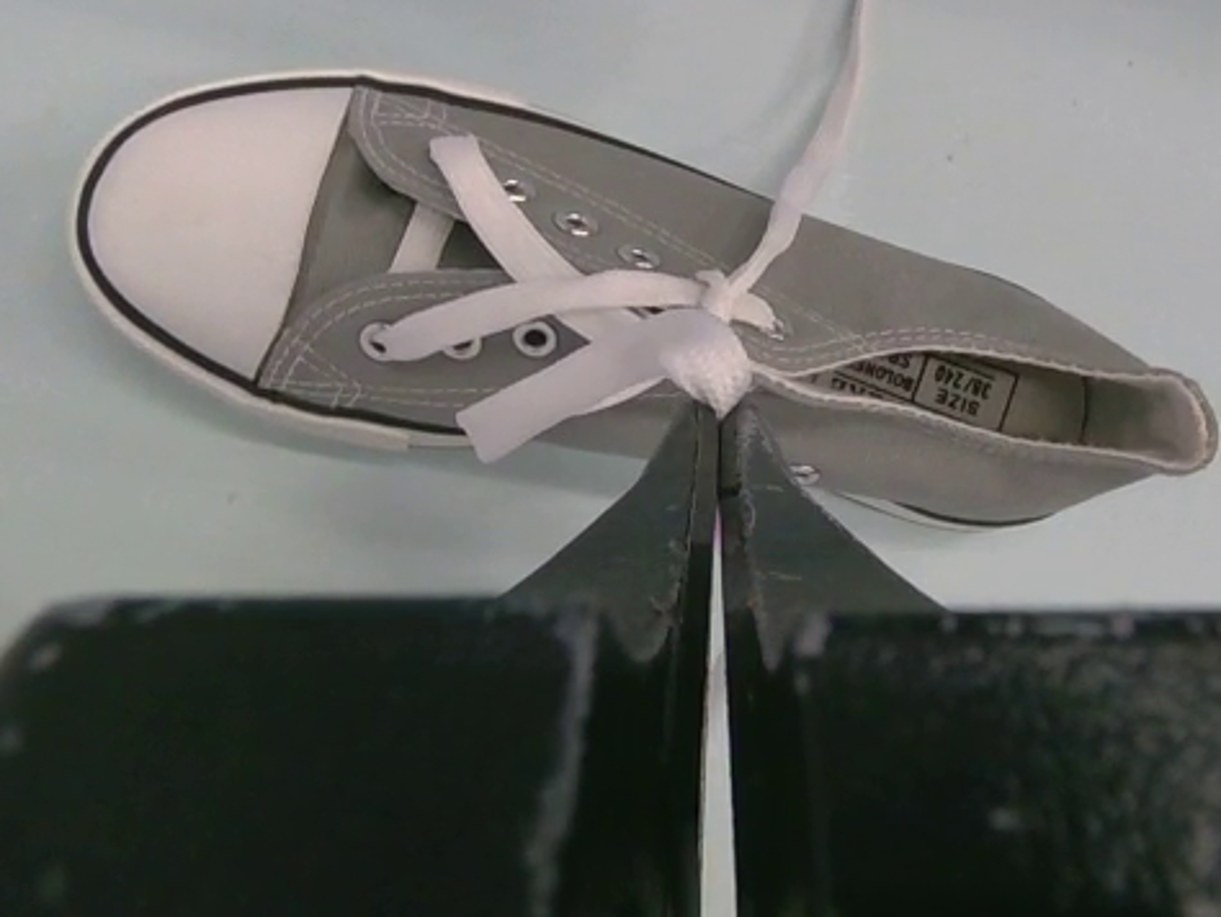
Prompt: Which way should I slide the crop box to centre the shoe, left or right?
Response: Right.

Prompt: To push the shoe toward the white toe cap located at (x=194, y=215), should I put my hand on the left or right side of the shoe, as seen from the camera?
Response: Right.

